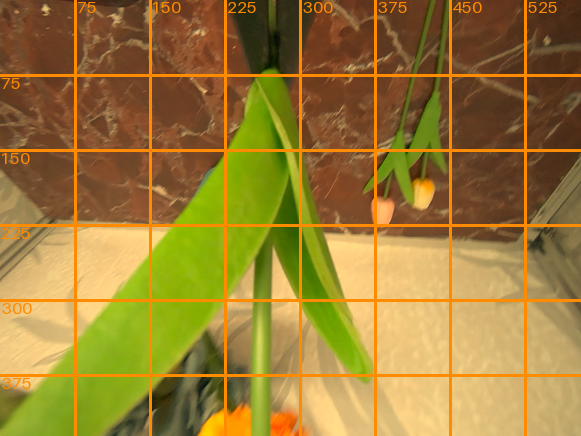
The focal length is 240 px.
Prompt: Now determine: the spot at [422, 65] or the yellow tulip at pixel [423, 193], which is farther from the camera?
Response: The yellow tulip at pixel [423, 193]

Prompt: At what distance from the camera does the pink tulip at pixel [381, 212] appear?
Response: 41.7 cm

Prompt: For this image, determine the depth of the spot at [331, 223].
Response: 49.7 cm

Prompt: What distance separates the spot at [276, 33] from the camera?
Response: 7.1 cm

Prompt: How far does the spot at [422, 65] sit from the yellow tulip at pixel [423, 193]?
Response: 16.3 cm

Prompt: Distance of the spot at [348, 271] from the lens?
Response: 50.4 cm

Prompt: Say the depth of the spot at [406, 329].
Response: 41.9 cm

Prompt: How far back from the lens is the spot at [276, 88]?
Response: 7.6 cm

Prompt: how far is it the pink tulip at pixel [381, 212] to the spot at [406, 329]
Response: 18.5 cm

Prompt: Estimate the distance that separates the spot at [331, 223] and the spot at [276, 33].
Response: 43.9 cm

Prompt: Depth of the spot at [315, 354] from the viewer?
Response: 40.5 cm

